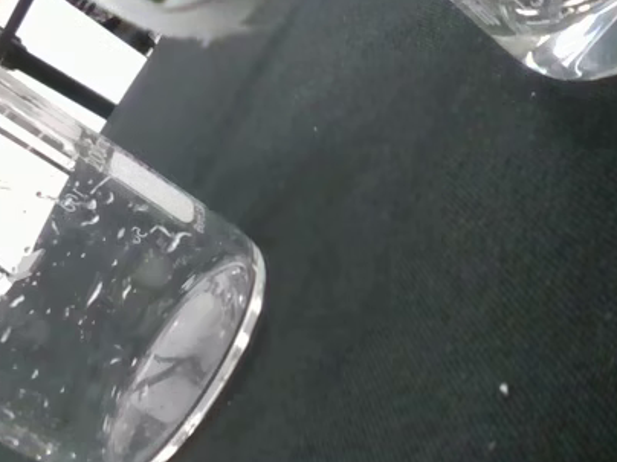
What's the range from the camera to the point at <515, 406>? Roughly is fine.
11 cm.
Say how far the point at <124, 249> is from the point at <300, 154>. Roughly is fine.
7 cm.
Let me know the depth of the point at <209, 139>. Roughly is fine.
33 cm.
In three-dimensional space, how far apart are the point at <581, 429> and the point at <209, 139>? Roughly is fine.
24 cm.
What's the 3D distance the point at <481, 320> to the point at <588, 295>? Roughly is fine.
2 cm.
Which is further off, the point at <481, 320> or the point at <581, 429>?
The point at <481, 320>.
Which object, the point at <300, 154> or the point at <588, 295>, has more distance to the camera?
The point at <300, 154>.
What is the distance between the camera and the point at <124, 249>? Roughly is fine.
18 cm.
